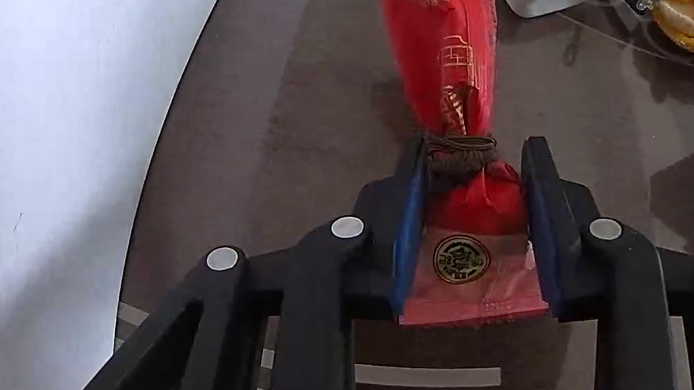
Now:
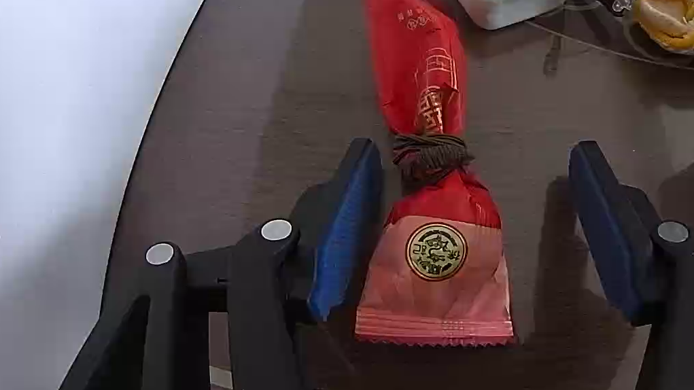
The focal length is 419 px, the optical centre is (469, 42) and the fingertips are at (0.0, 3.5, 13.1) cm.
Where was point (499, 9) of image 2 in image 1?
out of view
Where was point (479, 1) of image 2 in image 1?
out of view
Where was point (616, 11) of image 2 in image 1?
[639, 10]
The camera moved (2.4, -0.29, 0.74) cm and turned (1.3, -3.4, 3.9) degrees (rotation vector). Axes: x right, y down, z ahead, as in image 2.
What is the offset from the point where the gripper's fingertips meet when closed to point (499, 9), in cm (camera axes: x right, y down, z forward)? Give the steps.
Same point in image 1: out of view, so can't triangulate
Depth by eye ≈ 15.5 cm
Right of the camera = (x - centre x) · depth / focal length = (499 - 469) · 15.5 / 419 = 1.1 cm
Down from the camera = (y - centre y) · depth / focal length = (9 - 42) · 15.5 / 419 = -1.2 cm
From the fingertips = (right, down, depth) - fingertips = (1.1, -1.2, 15.5) - (0.0, 3.5, 13.1) = (1.1, -4.7, 2.4) cm
Would closing now pinch that exact spot? no
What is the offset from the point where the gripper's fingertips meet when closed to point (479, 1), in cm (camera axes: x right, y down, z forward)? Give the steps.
Same point in image 1: out of view, so can't triangulate
Depth by eye ≈ 15.3 cm
Right of the camera = (x - centre x) · depth / focal length = (479 - 469) · 15.3 / 419 = 0.4 cm
Down from the camera = (y - centre y) · depth / focal length = (1 - 42) · 15.3 / 419 = -1.5 cm
From the fingertips = (right, down, depth) - fingertips = (0.4, -1.5, 15.3) - (0.0, 3.5, 13.1) = (0.4, -5.0, 2.2) cm
Would closing now pinch that exact spot? no
